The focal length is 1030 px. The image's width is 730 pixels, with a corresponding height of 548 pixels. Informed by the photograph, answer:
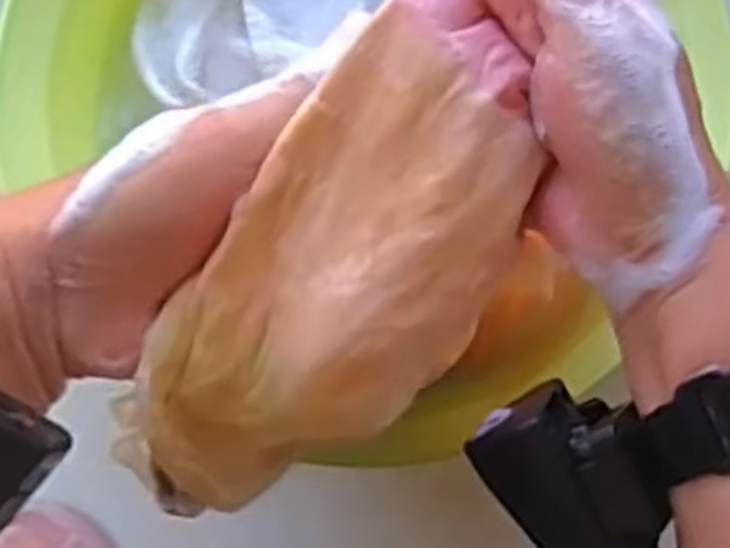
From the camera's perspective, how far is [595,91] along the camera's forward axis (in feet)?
0.881

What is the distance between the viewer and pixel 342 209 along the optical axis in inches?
12.06

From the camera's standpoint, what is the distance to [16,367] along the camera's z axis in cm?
30.6

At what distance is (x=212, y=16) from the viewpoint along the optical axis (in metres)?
0.580

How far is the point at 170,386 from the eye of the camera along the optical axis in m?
0.328

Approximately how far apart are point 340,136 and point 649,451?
0.410ft

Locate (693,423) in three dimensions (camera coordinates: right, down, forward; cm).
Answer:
(9.0, 4.2, 27.6)

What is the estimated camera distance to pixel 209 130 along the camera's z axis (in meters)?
0.301

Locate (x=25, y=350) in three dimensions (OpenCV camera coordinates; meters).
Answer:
(-0.082, 0.019, 0.307)

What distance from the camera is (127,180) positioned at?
0.297 meters

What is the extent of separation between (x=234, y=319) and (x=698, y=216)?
5.33 inches

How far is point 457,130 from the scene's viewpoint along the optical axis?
0.293m

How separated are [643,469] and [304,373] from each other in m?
0.100

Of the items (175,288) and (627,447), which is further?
(175,288)

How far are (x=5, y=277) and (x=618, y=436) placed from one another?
0.165 metres

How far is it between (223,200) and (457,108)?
6.8cm

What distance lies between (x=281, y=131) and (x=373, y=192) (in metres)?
0.030

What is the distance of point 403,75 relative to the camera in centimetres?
29.4

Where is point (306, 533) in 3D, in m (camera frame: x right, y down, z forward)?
(-0.027, 0.156, 0.677)
